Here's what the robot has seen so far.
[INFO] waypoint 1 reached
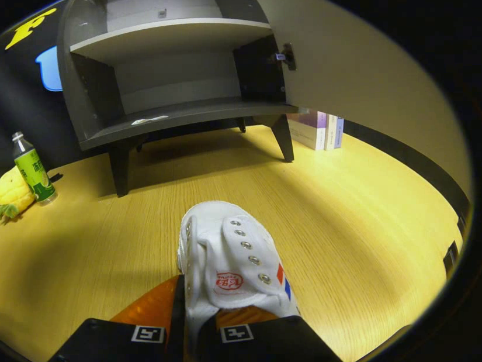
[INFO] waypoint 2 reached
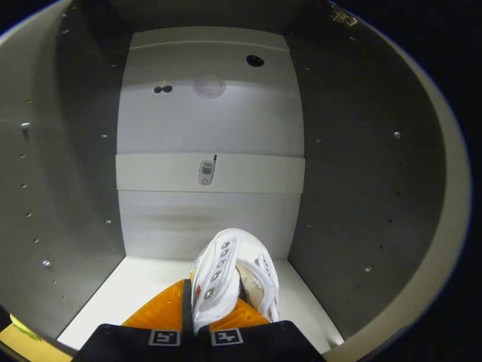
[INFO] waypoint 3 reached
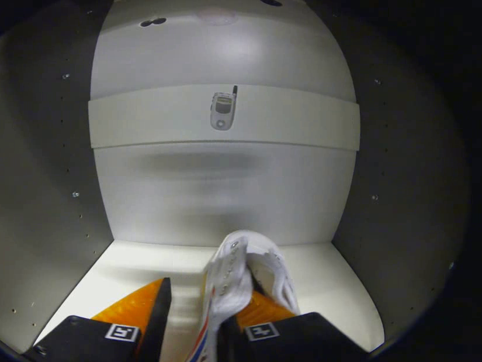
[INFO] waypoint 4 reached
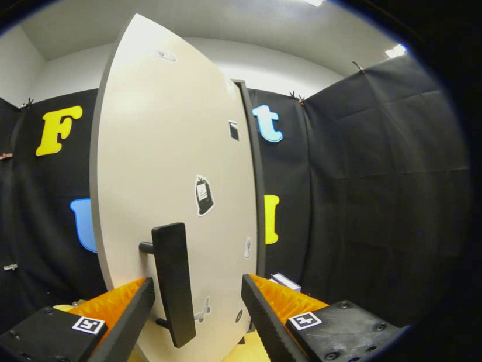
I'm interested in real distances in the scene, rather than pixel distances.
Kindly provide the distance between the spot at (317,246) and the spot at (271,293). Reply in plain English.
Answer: The distance is about 108.6 cm.
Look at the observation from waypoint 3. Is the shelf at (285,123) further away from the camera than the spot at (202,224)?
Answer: no
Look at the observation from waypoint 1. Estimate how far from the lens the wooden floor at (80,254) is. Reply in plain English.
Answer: The wooden floor at (80,254) sits about 16.0 cm away.
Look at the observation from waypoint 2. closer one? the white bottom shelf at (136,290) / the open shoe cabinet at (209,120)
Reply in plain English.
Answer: Pretty sure it's the white bottom shelf.
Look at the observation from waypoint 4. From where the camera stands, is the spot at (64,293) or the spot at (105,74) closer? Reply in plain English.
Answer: Closer: the spot at (105,74)
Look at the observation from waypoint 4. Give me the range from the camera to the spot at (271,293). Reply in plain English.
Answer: The spot at (271,293) sits about 10.7 cm away.
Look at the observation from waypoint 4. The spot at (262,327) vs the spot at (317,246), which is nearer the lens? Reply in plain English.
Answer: That's the spot at (262,327).
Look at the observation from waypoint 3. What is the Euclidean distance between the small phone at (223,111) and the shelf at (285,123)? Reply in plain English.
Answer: They're about 6.8 cm apart.
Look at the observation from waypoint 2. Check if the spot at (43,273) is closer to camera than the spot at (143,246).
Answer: yes
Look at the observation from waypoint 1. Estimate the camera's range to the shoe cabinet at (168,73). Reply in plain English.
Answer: I'd estimate 39.8 cm.
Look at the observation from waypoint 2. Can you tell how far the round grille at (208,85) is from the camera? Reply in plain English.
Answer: Looks like 29.7 cm.
